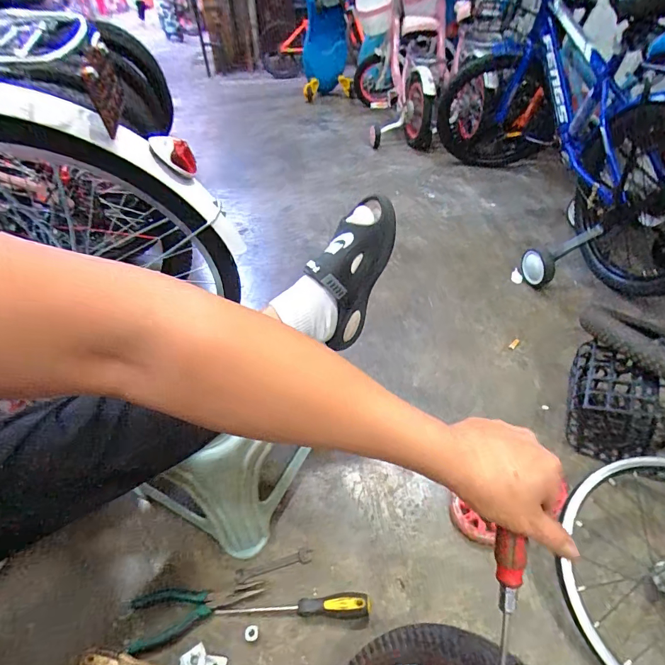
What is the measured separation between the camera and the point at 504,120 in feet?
5.22

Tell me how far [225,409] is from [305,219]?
50.94 inches

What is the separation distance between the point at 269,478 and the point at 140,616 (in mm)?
269

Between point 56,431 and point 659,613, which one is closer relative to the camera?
point 56,431

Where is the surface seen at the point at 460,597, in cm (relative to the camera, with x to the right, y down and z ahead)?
(19.0, 39.6, 58.4)

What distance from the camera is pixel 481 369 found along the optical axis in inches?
34.90

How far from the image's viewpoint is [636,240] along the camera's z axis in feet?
3.46

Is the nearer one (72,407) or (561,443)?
(72,407)

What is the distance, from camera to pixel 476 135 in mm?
1687

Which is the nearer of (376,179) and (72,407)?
(72,407)

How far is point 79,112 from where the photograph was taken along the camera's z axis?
1.451ft

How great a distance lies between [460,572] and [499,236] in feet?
3.47

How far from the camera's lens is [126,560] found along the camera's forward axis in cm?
63.2

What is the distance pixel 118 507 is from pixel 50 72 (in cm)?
62.2

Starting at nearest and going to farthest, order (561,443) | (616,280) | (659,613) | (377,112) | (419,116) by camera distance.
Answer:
(659,613), (561,443), (616,280), (419,116), (377,112)

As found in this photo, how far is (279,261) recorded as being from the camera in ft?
4.09

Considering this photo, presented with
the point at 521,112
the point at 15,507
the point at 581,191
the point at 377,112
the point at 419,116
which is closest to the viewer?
the point at 15,507

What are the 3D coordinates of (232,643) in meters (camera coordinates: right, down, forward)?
(-0.140, 0.434, 0.546)

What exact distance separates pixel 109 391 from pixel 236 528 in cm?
45.5

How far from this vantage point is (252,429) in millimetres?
257

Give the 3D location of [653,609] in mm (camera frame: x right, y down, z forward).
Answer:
(456, 393, 556)

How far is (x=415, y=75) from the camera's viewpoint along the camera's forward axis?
6.162 feet

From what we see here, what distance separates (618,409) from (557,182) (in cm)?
131.9
